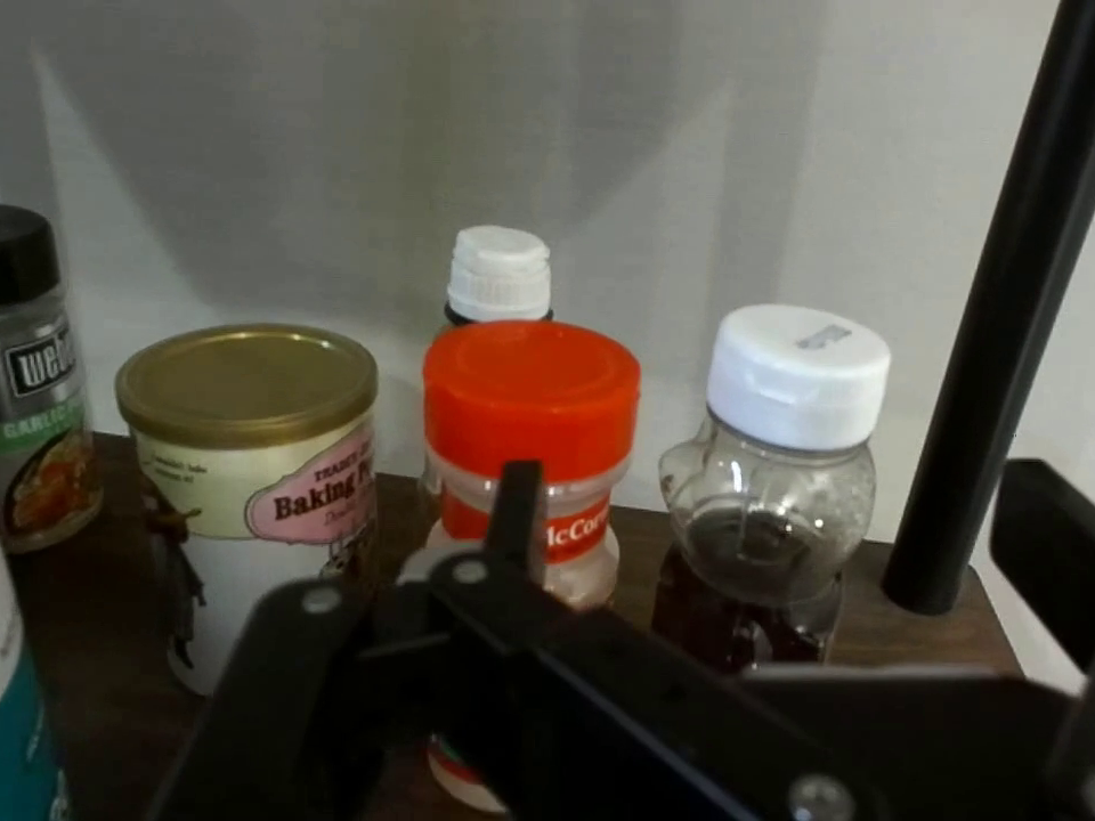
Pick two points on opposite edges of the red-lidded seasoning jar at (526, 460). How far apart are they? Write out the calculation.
Physical size ≈ 4.6 cm
Endpoints: (427, 448), (624, 472)
Apparent size = √((624 - 427)² + (472 - 448)²) = 198 px
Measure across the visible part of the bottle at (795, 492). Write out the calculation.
Physical size ≈ 5.3 cm
Endpoints: (660, 478), (874, 501)
Apparent size = √((874 - 660)² + (501 - 478)²) = 215 px
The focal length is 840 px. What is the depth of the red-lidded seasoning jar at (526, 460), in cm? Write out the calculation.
Distance = focal length · physical size / apparent size = 840 · 4.6 / 198 = 19.5 cm
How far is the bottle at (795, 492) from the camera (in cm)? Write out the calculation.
Distance = focal length · physical size / apparent size = 840 · 5.3 / 215 = 20.7 cm
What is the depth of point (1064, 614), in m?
0.137
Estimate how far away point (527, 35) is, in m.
0.403
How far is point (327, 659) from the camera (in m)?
0.096
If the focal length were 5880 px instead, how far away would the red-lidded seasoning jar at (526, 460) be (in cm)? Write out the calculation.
Distance = focal length · physical size / apparent size = 5880 · 4.6 / 198 = 136.6 cm
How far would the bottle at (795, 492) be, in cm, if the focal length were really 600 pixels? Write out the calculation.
Distance = focal length · physical size / apparent size = 600 · 5.3 / 215 = 14.8 cm
